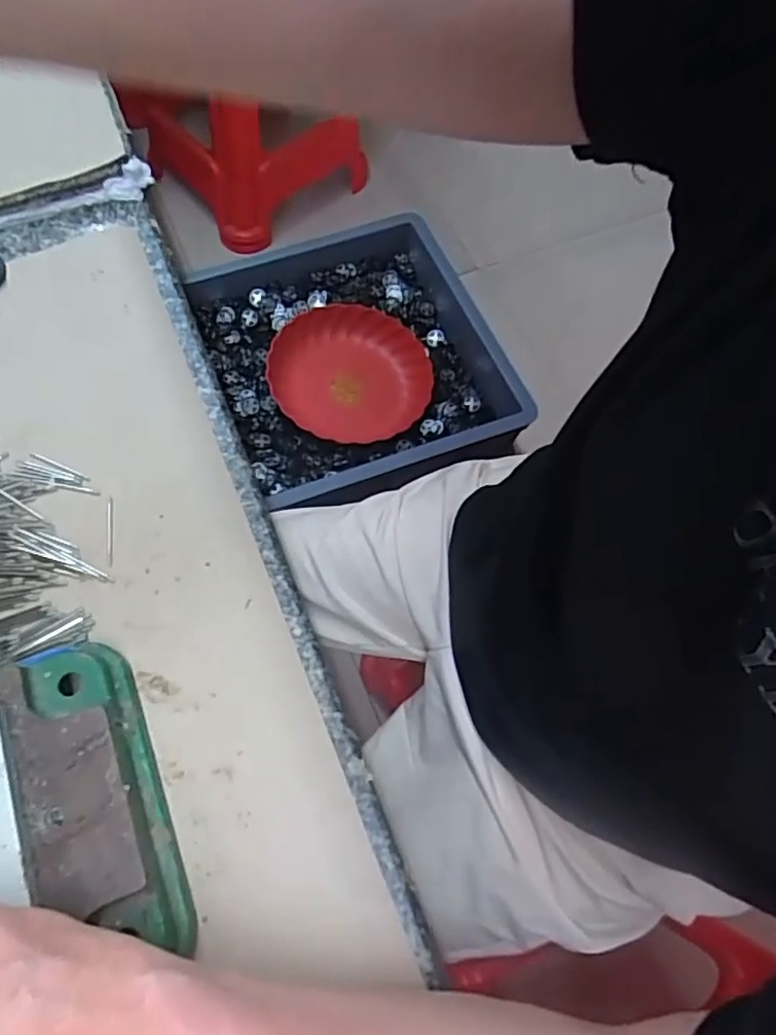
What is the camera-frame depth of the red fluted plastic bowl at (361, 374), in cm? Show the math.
Edge pixels: (266, 376), (434, 376)
Actual size across the line of sight ≈ 25.4 cm
Apparent size = 434 - 266 = 168 px
Focal length ≈ 630 px
Distance = focal length * actual size / apparent size = 630 * 25.4 / 168 = 95.2 cm
